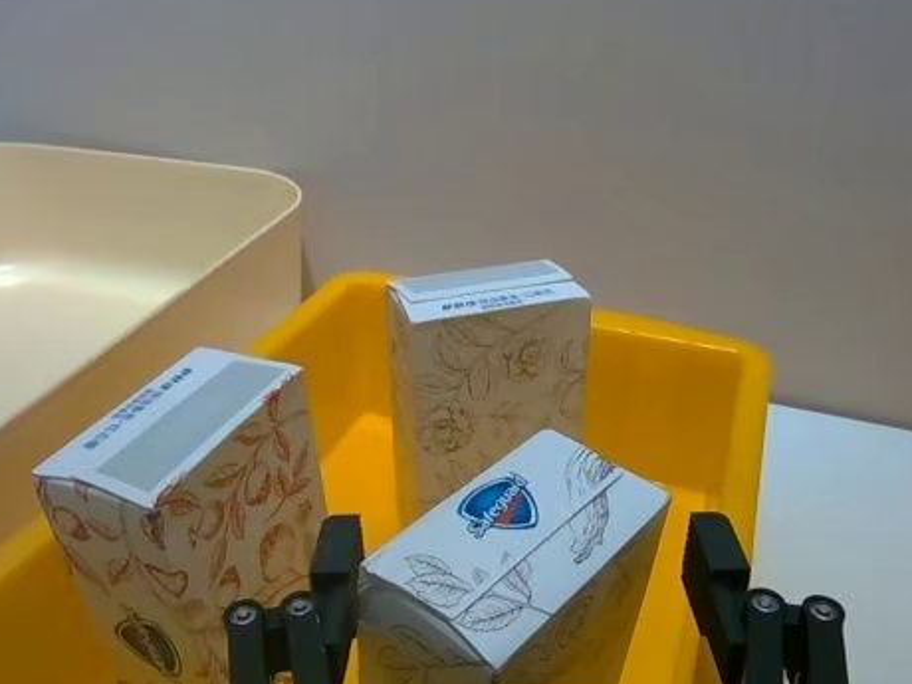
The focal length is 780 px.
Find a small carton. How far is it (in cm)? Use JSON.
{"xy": [183, 504], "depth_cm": 16.9}
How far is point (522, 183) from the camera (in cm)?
38.0
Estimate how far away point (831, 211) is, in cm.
33.9
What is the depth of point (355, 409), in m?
0.350
